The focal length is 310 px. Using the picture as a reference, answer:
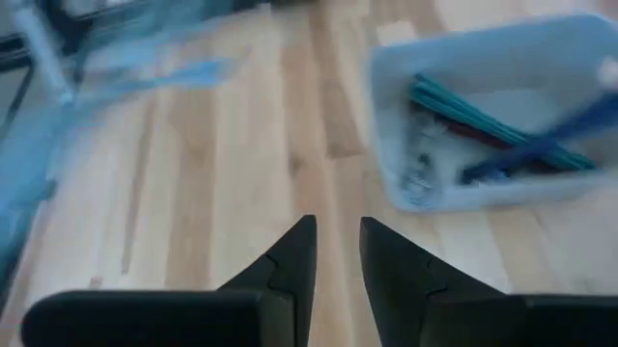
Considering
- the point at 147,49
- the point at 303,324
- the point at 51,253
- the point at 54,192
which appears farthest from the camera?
the point at 147,49

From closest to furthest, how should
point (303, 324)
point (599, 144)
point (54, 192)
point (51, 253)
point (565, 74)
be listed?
point (303, 324) < point (599, 144) < point (565, 74) < point (51, 253) < point (54, 192)

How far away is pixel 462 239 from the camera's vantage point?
0.266 metres

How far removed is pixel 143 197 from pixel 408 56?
0.315m

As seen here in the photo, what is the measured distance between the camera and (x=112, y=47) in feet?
1.614

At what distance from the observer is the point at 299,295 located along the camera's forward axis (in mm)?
63

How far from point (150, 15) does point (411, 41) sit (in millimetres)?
433

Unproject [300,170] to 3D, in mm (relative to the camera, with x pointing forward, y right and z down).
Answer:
(328, -10, -5)

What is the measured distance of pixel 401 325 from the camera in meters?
0.071

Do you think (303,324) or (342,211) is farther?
(342,211)

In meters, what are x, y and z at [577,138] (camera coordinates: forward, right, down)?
(0.222, 0.190, -0.026)

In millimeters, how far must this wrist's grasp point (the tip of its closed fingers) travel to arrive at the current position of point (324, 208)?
195

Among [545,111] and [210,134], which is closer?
[545,111]

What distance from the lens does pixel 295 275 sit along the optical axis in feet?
0.213

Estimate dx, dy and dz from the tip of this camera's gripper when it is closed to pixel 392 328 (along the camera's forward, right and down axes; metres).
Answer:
(-0.033, 0.009, 0.019)

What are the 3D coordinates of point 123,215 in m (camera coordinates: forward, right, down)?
(0.348, -0.209, 0.045)

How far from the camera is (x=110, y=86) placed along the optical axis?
0.451 meters

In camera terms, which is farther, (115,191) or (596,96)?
(115,191)

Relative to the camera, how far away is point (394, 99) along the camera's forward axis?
0.314m

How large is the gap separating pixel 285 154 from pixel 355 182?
0.274 feet

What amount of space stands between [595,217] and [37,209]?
1.891 ft

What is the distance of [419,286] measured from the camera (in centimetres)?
6.2

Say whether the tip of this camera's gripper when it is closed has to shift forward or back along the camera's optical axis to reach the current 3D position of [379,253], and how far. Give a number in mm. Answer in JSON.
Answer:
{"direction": "back", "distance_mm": 26}

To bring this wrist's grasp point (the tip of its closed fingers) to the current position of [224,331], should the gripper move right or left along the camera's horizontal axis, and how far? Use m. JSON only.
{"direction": "left", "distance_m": 0.021}

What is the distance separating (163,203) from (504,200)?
1.093 feet

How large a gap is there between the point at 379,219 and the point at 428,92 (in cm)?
12.6

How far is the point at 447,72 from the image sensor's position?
295 millimetres
